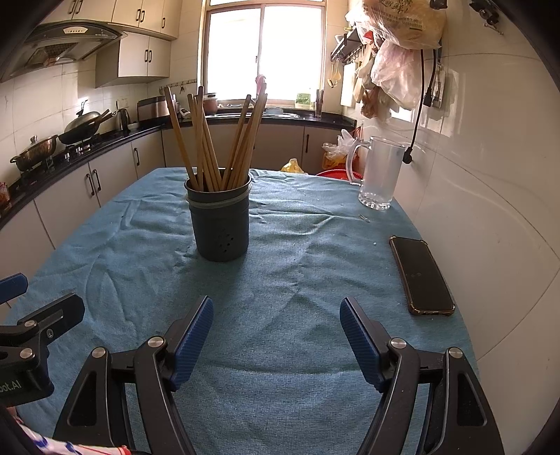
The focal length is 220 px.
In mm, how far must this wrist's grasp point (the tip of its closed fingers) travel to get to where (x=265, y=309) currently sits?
104

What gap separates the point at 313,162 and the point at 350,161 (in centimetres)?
104.5

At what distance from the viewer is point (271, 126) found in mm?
1287

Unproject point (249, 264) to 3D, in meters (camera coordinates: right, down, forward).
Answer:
(-0.035, 0.029, 0.280)

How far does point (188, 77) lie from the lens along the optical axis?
1.481 metres

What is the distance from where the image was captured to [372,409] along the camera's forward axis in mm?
132

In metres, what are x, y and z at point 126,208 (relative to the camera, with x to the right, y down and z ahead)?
(-0.328, -0.074, 0.383)

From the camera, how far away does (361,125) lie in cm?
107.5

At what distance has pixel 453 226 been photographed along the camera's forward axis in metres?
0.370

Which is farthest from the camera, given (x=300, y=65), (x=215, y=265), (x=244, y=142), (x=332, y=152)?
(x=300, y=65)

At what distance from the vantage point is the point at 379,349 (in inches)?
2.70

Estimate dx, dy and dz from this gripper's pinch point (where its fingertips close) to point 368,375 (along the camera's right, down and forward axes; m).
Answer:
(0.036, 0.018, -0.060)

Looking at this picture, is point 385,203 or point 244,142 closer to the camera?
point 244,142

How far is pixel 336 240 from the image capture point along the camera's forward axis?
331 millimetres

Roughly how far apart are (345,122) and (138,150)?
4.807 feet

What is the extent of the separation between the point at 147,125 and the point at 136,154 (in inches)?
15.31

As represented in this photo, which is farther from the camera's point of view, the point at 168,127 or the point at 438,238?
the point at 168,127

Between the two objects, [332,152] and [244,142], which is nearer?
[244,142]

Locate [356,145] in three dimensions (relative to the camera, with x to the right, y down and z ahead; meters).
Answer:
(0.174, -0.210, 0.410)

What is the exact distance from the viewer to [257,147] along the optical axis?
1.387 m

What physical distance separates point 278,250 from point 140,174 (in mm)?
1408

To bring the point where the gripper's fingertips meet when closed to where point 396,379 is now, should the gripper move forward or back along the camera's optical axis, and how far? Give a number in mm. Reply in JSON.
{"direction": "back", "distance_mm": 77}

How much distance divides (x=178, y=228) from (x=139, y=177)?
1259 millimetres

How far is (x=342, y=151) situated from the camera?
1115mm

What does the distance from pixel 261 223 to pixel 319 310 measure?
182mm

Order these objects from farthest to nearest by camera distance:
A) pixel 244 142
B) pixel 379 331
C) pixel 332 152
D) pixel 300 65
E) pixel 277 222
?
pixel 300 65
pixel 332 152
pixel 277 222
pixel 244 142
pixel 379 331

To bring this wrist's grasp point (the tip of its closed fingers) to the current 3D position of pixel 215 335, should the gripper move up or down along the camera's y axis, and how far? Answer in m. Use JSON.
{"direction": "down", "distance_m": 0.057}
